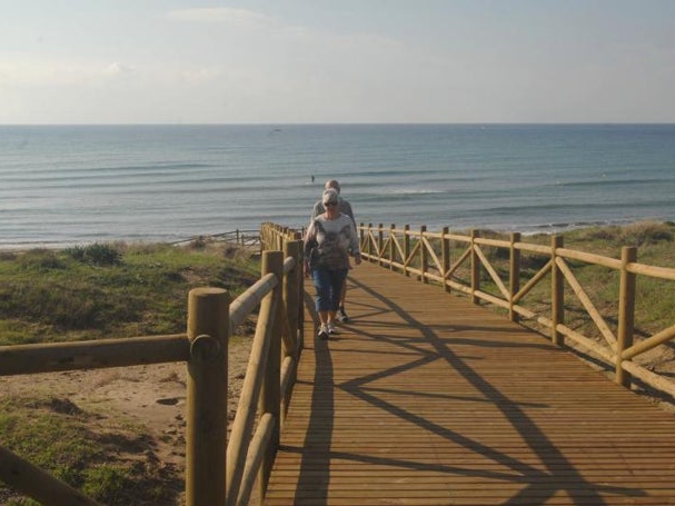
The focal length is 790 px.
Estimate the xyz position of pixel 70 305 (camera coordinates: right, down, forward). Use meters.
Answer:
(-4.20, 0.82, 12.44)

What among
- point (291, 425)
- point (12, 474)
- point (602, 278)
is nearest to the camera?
point (12, 474)

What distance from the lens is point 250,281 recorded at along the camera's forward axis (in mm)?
17329

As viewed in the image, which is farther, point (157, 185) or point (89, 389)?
point (157, 185)

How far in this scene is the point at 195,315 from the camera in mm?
2764

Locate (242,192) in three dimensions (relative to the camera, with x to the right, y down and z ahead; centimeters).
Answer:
(-827, -525, 6913)

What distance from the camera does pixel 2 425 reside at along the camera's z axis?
6.32m

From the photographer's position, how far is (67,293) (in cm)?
1290

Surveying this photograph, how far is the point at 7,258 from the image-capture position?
68.7 feet

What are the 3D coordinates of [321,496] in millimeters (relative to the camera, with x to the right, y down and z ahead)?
(-83, 1292, 4191)

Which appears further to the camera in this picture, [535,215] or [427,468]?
[535,215]

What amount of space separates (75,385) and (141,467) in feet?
10.9

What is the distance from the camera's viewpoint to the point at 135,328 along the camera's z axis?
12354mm

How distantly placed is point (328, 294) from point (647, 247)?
13.7 metres

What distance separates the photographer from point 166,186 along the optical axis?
75261 mm

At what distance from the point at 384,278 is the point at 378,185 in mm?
61229

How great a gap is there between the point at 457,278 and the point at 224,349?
16200 mm

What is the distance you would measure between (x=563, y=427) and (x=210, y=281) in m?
11.7

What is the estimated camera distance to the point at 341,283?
8484 mm

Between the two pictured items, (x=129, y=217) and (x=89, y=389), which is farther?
(x=129, y=217)

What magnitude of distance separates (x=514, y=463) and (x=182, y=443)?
3578 mm

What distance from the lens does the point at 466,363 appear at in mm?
7425

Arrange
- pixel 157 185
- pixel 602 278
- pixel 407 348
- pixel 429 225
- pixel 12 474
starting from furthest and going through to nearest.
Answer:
pixel 157 185, pixel 429 225, pixel 602 278, pixel 407 348, pixel 12 474
